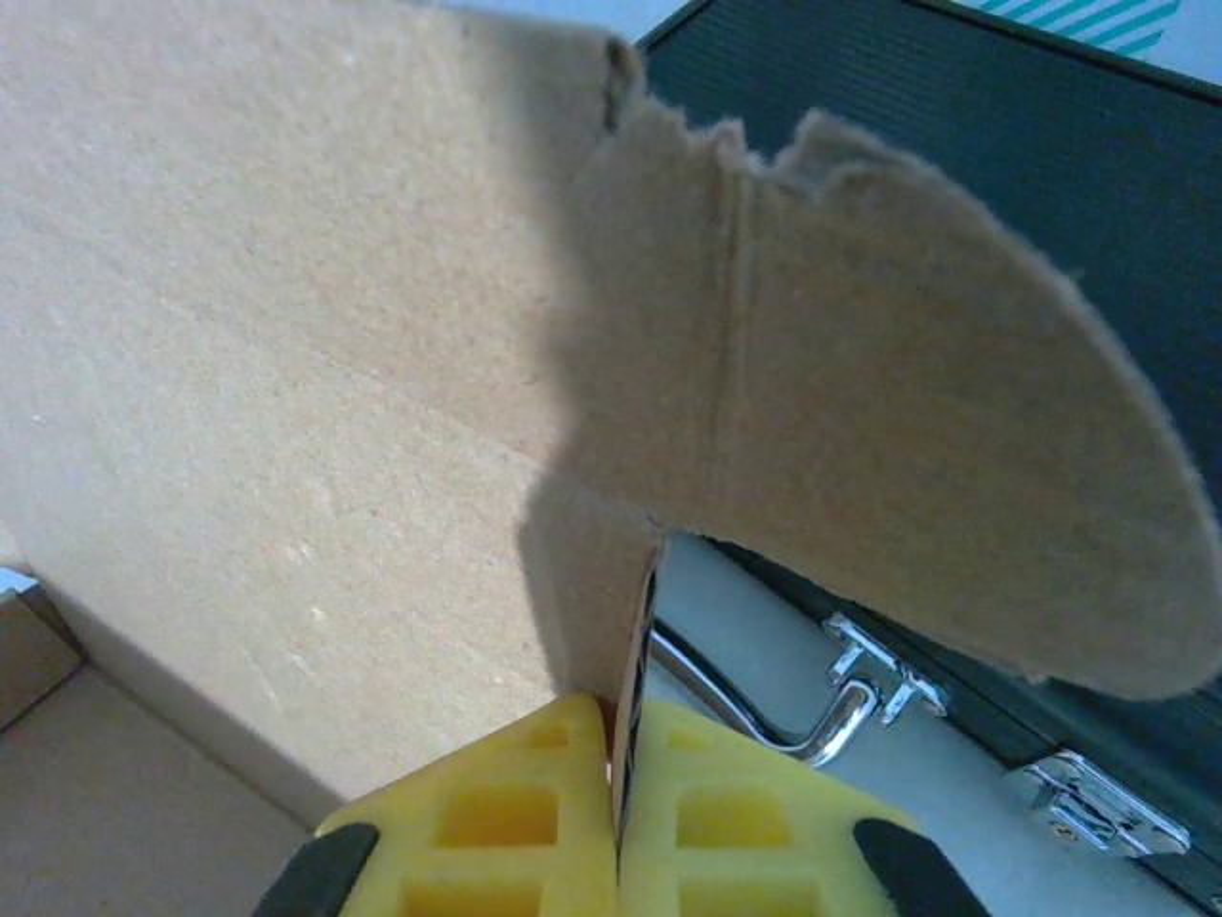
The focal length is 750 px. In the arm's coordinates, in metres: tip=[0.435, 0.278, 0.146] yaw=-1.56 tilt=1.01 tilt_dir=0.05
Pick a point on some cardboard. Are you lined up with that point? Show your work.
Cardboard: pixel (396, 316)
Where the gripper would land if lowered vertically: (635, 811)
Gap right in the image ≈ -0.020 m
Gap up in the image ≈ 0.035 m
Image right, in the arm's axes = (cos(yaw), sin(yaw)) = (cos(-1.56), sin(-1.56)) = (0.011, -1.000)
Image up, in the arm's axes = (-sin(yaw), cos(yaw)) = (1.000, 0.011)
Move = gap right × image right + gap up × image up = -0.020 × (0.011, -1.000) + 0.035 × (1.000, 0.011) = (0.035, 0.020) m
Target = tip + move = (0.435, 0.278) + (0.035, 0.020) = (0.470, 0.298) m
Distance to move = √(0.035² + 0.020²) = 0.040 m
Lined up (within 0.02 m)? 0.040 ≥ 0.02, so no
